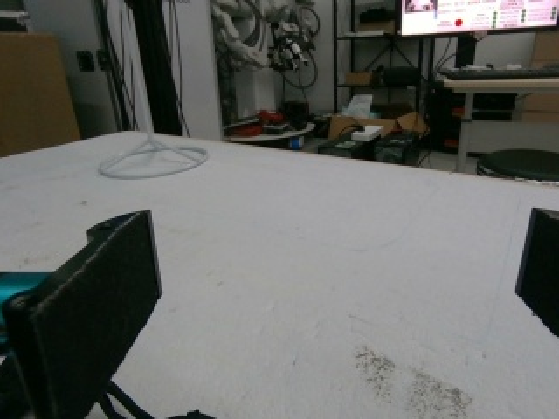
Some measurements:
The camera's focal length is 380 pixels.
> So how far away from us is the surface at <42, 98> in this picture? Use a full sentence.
In this image, the depth of the surface at <42, 98> is roughly 1848 millimetres.
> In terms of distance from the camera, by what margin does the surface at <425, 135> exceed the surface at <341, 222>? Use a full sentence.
Behind the surface at <341, 222>, at a greater camera distance, sits the surface at <425, 135>, by 2431 millimetres.
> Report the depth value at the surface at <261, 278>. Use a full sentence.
From where the picture was taken, the surface at <261, 278> is about 242 millimetres away.
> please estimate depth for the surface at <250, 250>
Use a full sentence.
The surface at <250, 250> sits 276 millimetres from the camera.
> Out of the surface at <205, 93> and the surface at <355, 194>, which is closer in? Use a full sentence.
In this photo, of the surface at <205, 93> and the surface at <355, 194>, the one closer to the camera is the surface at <355, 194>.
